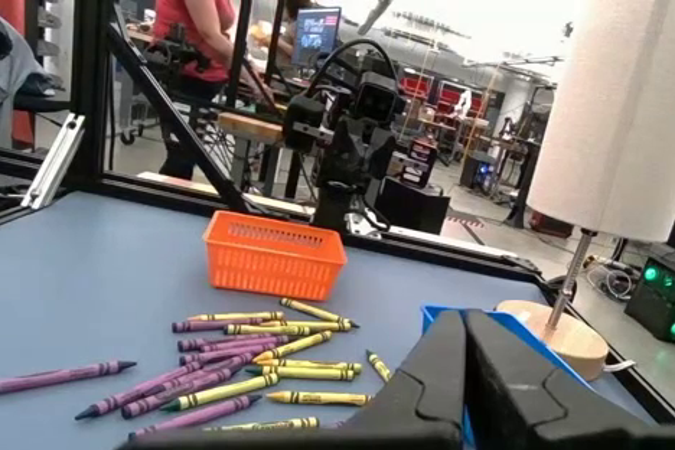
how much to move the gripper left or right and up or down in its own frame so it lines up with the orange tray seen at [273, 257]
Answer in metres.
0.162 m left / 0.128 m down

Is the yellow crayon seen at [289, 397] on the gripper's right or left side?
left

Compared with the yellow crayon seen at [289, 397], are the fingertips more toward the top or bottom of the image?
top

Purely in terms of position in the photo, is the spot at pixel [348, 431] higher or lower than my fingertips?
lower

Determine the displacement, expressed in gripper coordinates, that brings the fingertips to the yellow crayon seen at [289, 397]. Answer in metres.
0.101 m left / 0.167 m down / 0.197 m forward

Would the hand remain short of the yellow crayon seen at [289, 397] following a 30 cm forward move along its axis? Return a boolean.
false

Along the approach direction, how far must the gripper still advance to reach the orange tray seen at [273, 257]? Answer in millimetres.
around 393 mm

